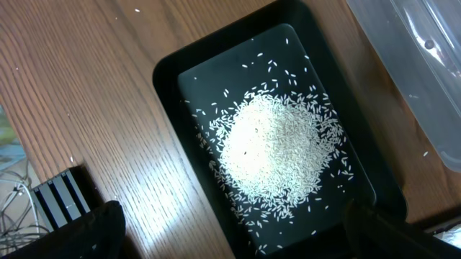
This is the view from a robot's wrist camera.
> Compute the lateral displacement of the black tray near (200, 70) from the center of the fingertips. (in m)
left: 0.039 meters
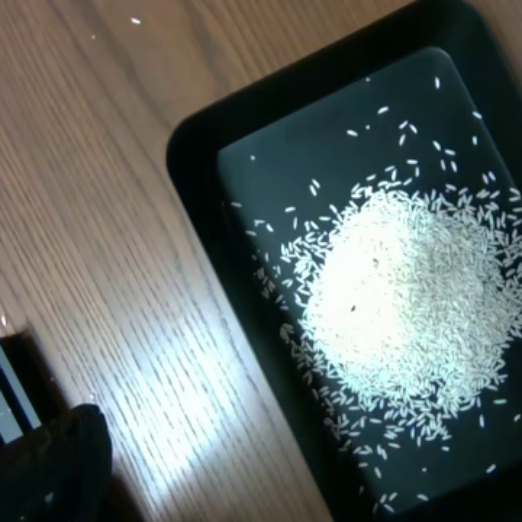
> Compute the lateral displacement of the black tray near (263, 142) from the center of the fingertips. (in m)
left: 0.039 meters
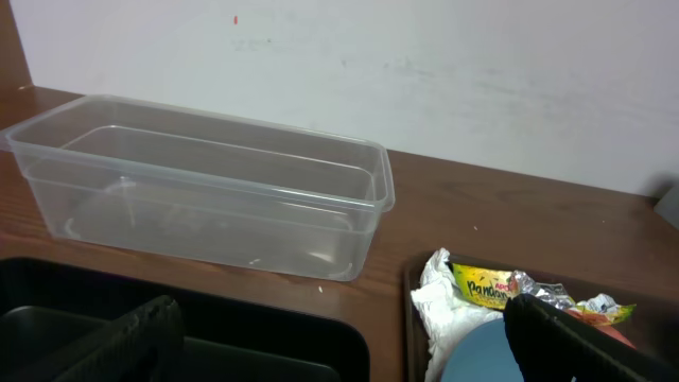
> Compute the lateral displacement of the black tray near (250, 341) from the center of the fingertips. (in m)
left: 0.067 meters
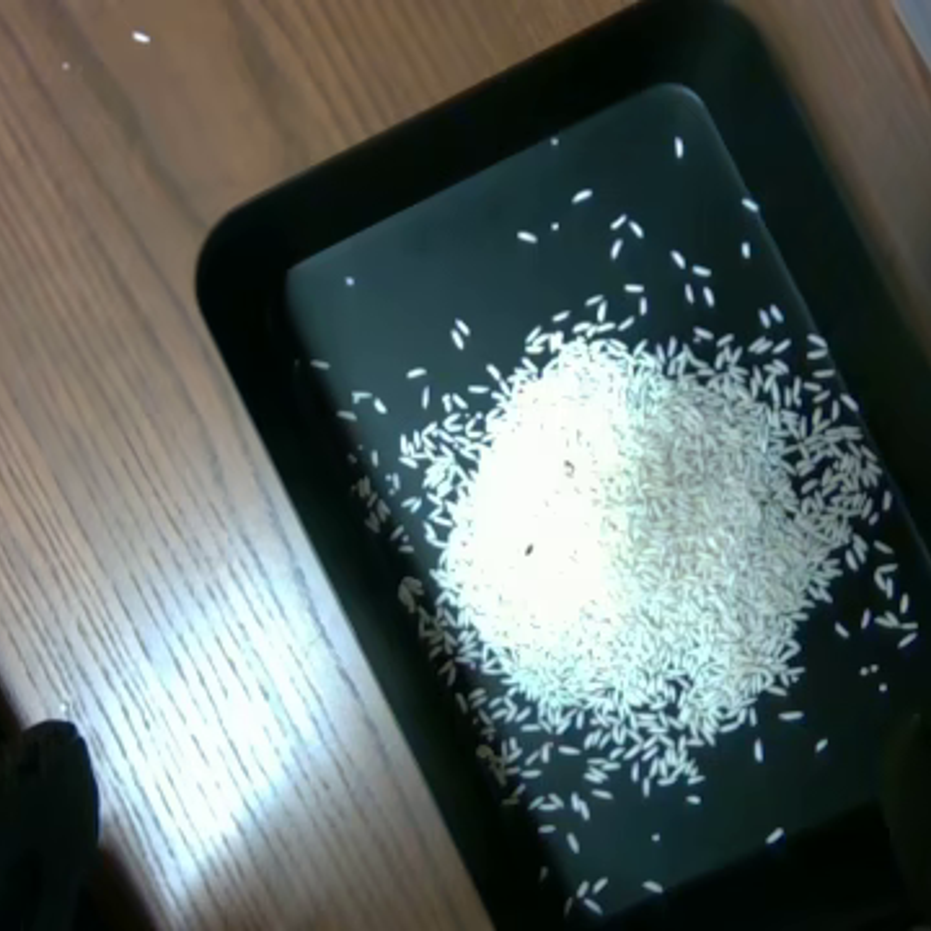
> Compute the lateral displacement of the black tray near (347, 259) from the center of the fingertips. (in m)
left: 0.046 meters
